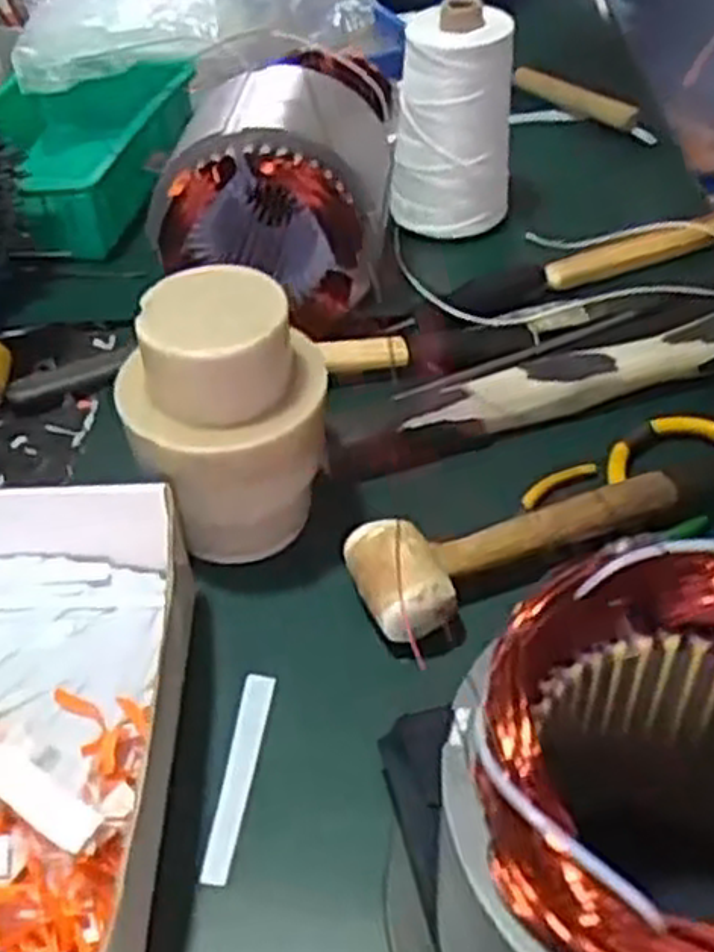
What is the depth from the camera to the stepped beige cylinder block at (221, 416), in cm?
56.7
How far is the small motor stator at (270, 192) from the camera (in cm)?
72.6
